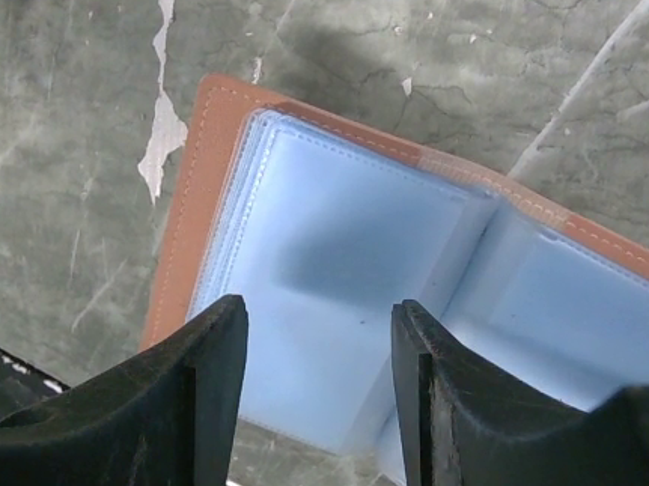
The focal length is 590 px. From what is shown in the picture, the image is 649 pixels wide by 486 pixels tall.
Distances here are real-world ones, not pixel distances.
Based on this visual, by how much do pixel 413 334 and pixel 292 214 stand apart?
0.162 ft

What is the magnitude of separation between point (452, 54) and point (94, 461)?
12.8 cm

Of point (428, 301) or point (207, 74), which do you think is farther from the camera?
point (207, 74)

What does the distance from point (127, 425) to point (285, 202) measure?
0.084 metres

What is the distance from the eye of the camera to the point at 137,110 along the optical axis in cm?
20.5

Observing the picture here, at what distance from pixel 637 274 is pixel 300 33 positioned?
111 millimetres

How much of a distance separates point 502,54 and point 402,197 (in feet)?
0.145

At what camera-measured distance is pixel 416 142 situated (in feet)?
0.534

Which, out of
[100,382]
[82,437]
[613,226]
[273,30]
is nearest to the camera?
[82,437]

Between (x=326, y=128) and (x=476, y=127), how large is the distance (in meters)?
0.041

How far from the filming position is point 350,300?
0.161 meters

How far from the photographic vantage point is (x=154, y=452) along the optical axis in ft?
0.276

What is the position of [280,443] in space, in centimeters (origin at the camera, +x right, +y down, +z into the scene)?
(-1.6, 7.4, 22.0)

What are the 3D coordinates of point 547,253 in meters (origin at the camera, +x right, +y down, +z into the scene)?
(0.056, 0.003, 0.148)

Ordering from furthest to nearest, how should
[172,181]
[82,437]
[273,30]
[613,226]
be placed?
1. [172,181]
2. [273,30]
3. [613,226]
4. [82,437]

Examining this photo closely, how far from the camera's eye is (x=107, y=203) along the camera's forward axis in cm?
22.4

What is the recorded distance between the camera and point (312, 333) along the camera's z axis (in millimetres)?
168

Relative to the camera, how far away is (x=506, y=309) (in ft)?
0.515

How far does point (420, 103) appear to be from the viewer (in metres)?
0.160

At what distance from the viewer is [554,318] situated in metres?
0.152

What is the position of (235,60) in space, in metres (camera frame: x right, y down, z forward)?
(-0.027, -0.056, 0.182)

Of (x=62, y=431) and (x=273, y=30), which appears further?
(x=273, y=30)
